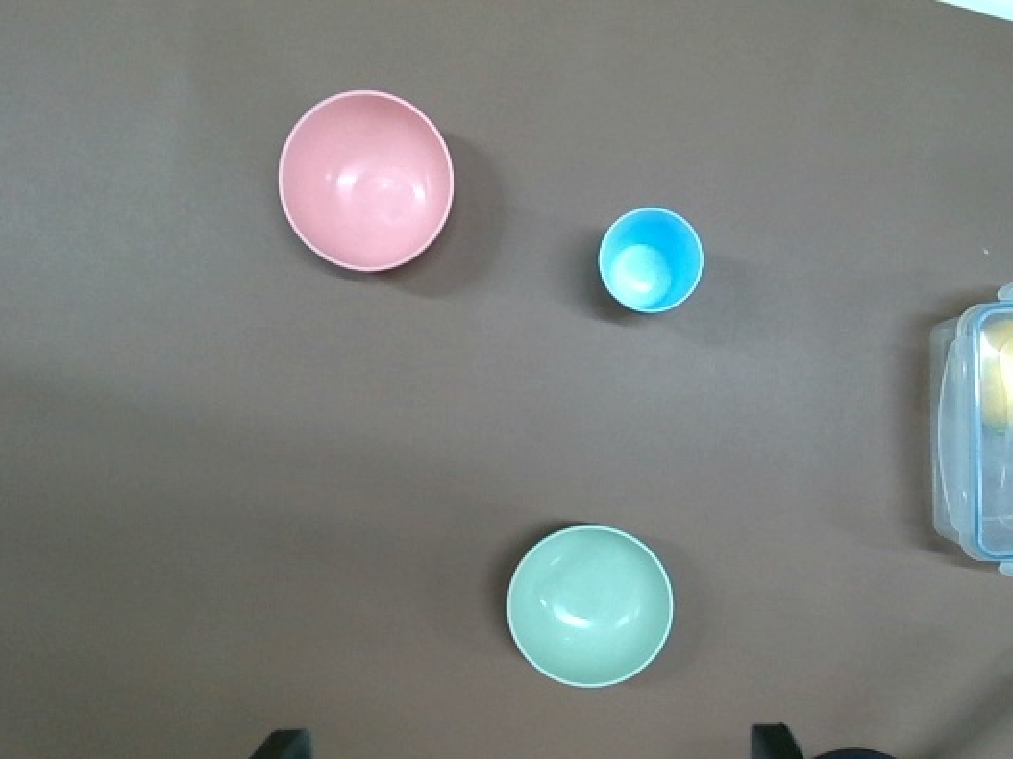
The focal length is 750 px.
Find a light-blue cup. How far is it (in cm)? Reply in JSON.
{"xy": [648, 248], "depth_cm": 61.3}
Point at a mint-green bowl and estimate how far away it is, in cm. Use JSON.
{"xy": [589, 600], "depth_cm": 65.0}
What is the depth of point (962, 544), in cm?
60.0
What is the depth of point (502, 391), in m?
0.637
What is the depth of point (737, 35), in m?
0.607
